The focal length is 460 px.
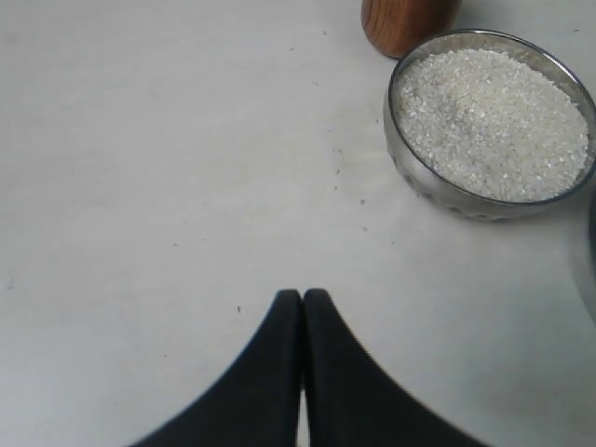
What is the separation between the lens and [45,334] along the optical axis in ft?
0.900

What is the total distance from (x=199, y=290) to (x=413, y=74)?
206mm

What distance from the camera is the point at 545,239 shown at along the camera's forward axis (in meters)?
0.332

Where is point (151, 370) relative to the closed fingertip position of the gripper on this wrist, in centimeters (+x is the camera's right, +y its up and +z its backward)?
(-8.7, -6.6, -15.1)

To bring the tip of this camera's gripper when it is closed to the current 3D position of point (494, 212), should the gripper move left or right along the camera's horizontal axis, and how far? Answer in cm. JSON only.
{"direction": "right", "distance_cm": 11.8}

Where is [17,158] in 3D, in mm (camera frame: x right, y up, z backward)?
(-196, 31, -325)

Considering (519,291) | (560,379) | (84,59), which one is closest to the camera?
(560,379)

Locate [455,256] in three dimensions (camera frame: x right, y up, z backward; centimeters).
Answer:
(11.1, -3.7, -32.1)

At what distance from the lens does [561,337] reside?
30.1cm

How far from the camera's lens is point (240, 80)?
14.75 inches

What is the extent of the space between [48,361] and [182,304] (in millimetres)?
80

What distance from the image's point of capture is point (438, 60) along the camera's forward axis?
333 mm

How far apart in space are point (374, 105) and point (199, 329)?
220mm

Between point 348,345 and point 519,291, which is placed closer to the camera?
point 348,345

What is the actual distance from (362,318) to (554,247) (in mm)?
152

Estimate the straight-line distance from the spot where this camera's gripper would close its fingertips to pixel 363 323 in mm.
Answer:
185

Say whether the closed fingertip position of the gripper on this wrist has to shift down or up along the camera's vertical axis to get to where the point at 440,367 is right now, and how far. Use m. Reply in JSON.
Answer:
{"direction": "down", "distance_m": 0.070}

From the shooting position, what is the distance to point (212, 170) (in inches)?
13.17

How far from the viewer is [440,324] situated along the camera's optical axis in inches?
11.74

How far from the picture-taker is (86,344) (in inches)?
10.79

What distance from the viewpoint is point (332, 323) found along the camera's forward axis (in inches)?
3.77

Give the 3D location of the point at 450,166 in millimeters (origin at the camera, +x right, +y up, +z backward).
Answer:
(95, 23, -283)

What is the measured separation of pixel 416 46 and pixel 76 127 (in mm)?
251

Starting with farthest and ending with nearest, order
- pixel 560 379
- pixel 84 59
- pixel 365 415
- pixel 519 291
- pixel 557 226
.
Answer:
pixel 84 59 → pixel 557 226 → pixel 519 291 → pixel 560 379 → pixel 365 415

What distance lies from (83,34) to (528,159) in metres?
0.353

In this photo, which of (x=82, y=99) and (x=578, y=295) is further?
(x=82, y=99)

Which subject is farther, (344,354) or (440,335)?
(440,335)
